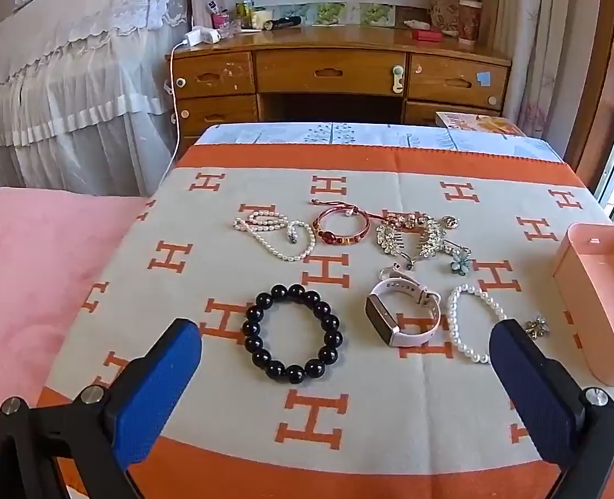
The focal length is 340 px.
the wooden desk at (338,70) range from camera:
0.973 meters
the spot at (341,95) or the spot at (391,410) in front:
The spot at (391,410)
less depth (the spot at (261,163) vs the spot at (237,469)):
The spot at (237,469)
